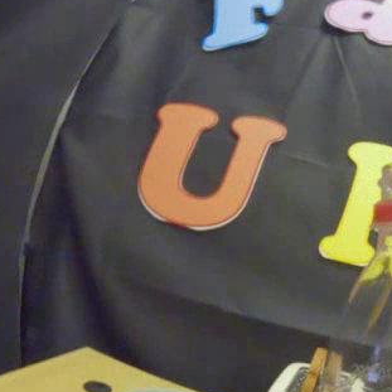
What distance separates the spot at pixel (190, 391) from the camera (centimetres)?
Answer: 77.5 centimetres.
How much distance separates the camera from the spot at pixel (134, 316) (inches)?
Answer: Its depth is about 36.5 inches.
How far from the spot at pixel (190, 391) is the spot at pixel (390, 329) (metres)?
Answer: About 0.803 metres.
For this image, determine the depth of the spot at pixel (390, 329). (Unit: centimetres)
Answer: 8.5 centimetres.
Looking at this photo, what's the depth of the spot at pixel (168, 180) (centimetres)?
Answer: Somewhere near 97.5 centimetres.
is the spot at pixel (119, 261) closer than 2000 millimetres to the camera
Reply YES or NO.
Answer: YES
